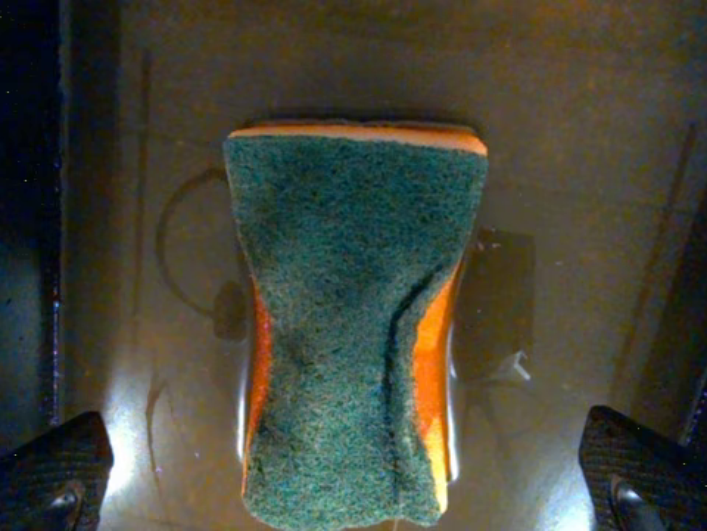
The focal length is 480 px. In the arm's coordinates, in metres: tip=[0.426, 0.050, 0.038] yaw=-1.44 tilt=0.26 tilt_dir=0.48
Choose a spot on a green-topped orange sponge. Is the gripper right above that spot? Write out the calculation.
Green-topped orange sponge: pixel (355, 319)
Going straight down, the gripper lands at: (350, 401)
Offset right in the image ≈ 0.002 m
Offset up in the image ≈ 0.020 m
Image right, in the arm's axes = (cos(yaw), sin(yaw)) = (cos(-1.44), sin(-1.44)) = (0.130, -0.991)
Image up, in the arm's axes = (-sin(yaw), cos(yaw)) = (0.991, 0.130)
Move = offset right × image right + offset up × image up = 0.002 × (0.130, -0.991) + 0.020 × (0.991, 0.130) = (0.020, 0.001) m
New position = tip + move = (0.426, 0.050) + (0.020, 0.001) = (0.446, 0.051) m
Distance to move = √(0.020² + 0.001²) = 0.02002 m
Lined up (within 0.02 m)? 0.02002 ≥ 0.02, so no
